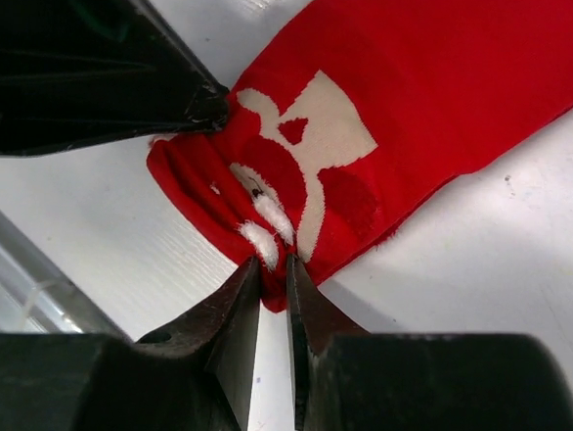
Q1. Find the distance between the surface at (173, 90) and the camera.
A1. 13.1 cm

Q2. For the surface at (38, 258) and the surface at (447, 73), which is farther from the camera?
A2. The surface at (38, 258)

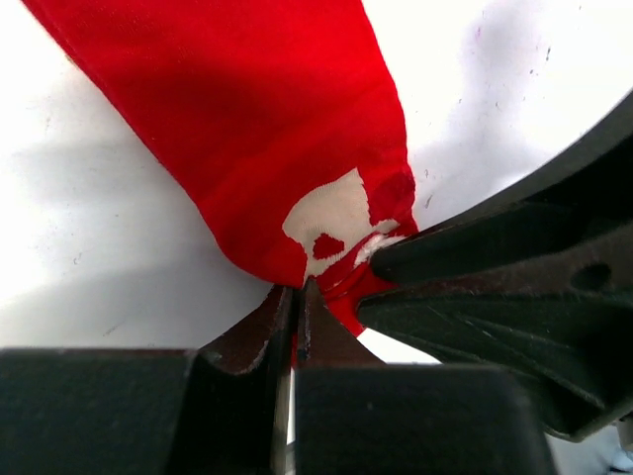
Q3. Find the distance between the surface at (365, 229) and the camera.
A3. 15.3 cm

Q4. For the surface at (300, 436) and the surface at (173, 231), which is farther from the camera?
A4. The surface at (173, 231)

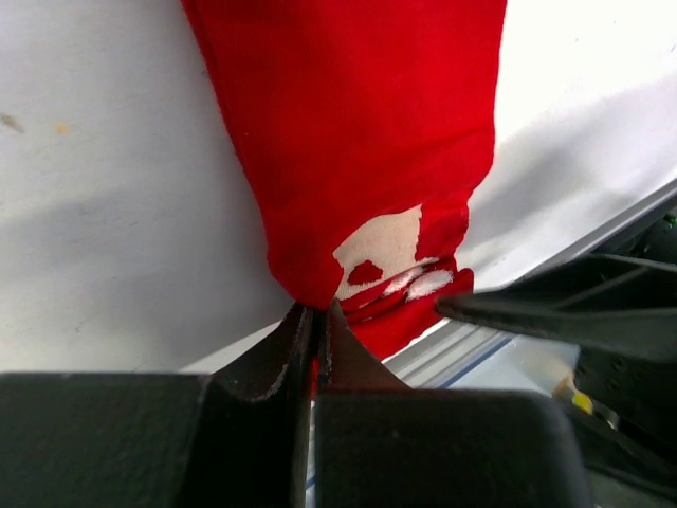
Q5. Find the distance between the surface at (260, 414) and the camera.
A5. 4.4 cm

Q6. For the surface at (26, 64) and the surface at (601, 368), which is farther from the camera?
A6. The surface at (601, 368)

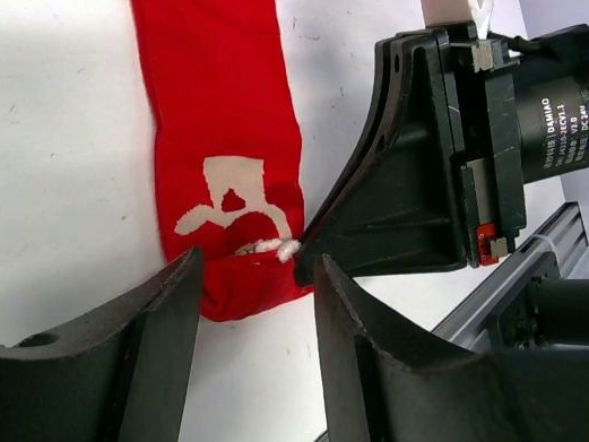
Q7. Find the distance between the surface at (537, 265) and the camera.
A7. 48.3 cm

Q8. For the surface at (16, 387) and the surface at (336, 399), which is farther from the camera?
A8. The surface at (336, 399)

